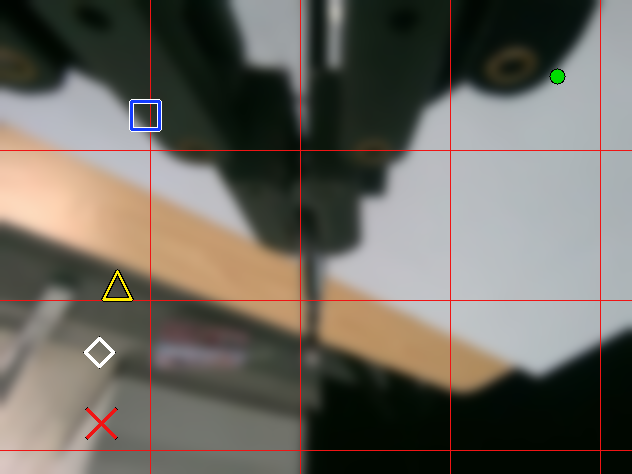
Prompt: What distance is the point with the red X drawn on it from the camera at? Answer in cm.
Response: The point with the red X drawn on it appears at a camera distance of 142 centimeters.

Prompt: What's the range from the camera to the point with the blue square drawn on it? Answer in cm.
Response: Seen from the camera, the point with the blue square drawn on it lies at a depth of 7 centimeters.

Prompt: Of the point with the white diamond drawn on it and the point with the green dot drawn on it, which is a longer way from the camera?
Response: Checking the point with the white diamond drawn on it against the point with the green dot drawn on it, the farther from the camera turns out to be the point with the white diamond drawn on it.

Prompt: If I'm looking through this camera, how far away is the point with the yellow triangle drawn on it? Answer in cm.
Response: From the viewpoint of this photo, the point with the yellow triangle drawn on it is 131 centimeters away.

